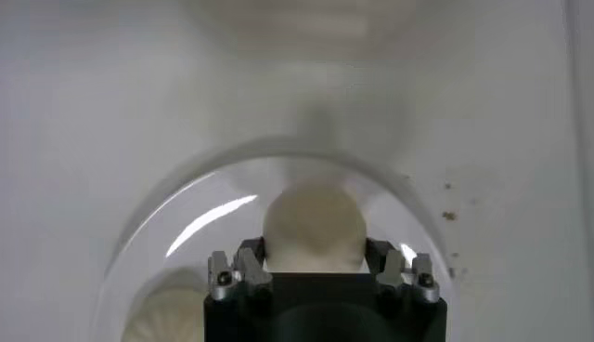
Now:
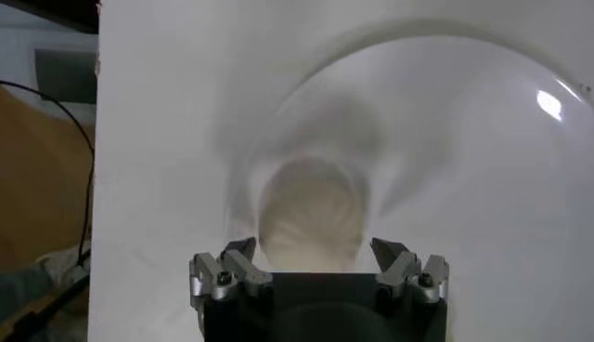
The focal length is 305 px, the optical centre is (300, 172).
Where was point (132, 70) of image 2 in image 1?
[3, 208]
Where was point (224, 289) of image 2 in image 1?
on the gripper
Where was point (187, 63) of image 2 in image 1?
[58, 197]
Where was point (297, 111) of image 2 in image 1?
[152, 232]
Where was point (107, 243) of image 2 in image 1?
out of view
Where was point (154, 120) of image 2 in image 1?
[26, 251]
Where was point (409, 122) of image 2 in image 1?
[255, 227]
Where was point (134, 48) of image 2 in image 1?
[5, 189]
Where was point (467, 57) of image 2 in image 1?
[292, 171]
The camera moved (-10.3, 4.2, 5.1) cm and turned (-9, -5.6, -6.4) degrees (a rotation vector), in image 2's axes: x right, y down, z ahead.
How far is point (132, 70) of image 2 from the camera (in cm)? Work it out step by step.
Same point in image 1: (3, 208)
Lens distortion: small
Without the rotation = (3, 208) rotated by (9, 5.6, 6.4) degrees = (56, 130)
Shift in x = 56 - 132 = -76 px
Pixels from centre = 56 - 300 = -244 px
Depth = (focal length * move right - pixels from centre * move ahead) / shift = (305 * (-10.3) - (-244) * 5.1) / (-76) = (-3141.5 - (-1244.4)) / (-76) = -1897.1 / (-76) = 25.0 cm
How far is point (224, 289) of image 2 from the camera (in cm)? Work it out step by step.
Same point in image 1: it moves with the camera, so can't triangulate
Depth by eye: about 14.2 cm
